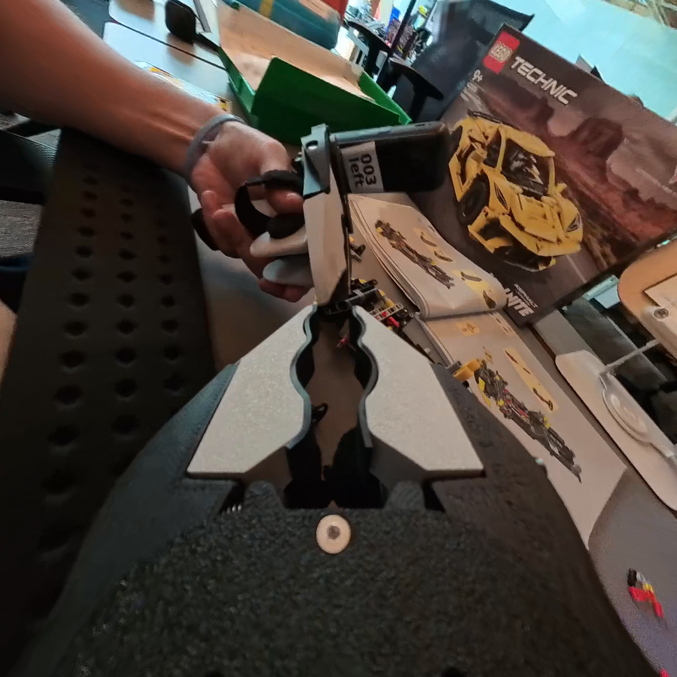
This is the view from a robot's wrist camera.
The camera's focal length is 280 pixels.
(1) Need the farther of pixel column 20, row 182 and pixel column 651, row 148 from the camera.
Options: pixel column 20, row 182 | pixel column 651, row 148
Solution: pixel column 651, row 148
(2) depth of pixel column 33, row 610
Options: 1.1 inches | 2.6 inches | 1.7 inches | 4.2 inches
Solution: 4.2 inches
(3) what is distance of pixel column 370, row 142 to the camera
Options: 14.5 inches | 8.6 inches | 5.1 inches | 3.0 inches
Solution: 8.6 inches
